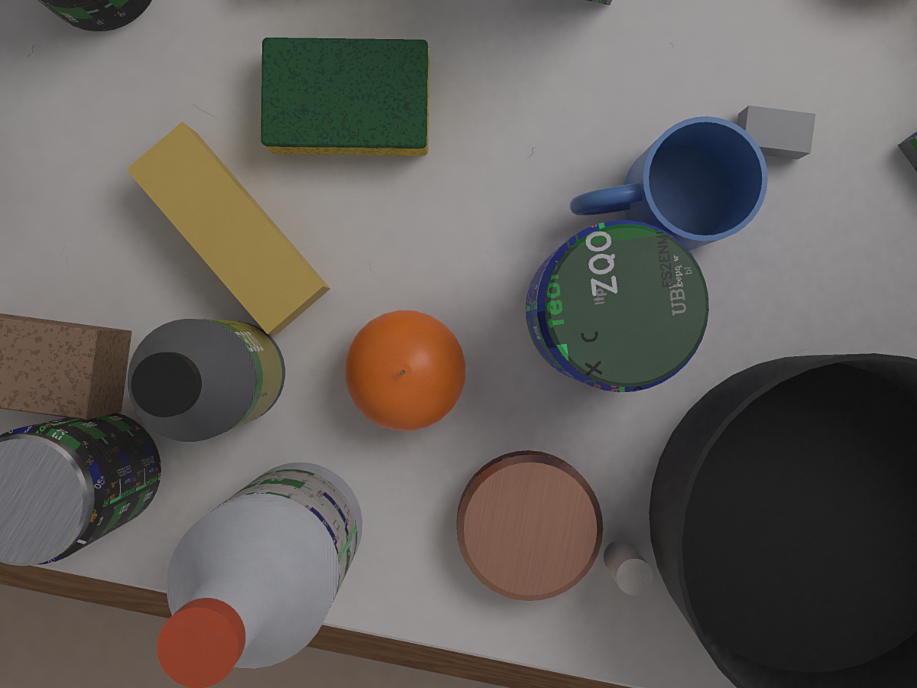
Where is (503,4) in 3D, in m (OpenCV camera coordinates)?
(0.027, -0.204, 0.769)

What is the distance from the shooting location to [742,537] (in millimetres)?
768

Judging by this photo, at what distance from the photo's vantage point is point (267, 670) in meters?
1.273

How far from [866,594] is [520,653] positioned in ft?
0.692

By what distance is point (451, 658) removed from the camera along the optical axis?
1393 millimetres

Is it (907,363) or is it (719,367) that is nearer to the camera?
(907,363)

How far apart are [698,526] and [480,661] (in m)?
0.679

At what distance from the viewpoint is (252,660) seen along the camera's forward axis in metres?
0.568

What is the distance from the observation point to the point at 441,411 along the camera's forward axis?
2.373ft

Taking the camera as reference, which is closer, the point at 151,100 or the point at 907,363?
the point at 907,363

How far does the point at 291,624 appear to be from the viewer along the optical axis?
0.557 meters

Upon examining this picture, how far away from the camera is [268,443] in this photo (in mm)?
771

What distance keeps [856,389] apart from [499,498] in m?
0.226

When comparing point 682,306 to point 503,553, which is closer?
point 682,306

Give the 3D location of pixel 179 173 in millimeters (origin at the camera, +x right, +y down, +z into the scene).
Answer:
(-159, -97, 728)

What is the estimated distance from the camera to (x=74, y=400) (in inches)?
27.43

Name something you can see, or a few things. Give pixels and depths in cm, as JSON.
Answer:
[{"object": "jar", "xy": [72, 485], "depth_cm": 62.3}, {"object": "sponge", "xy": [345, 96], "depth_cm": 73.1}]

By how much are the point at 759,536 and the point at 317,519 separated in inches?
11.50
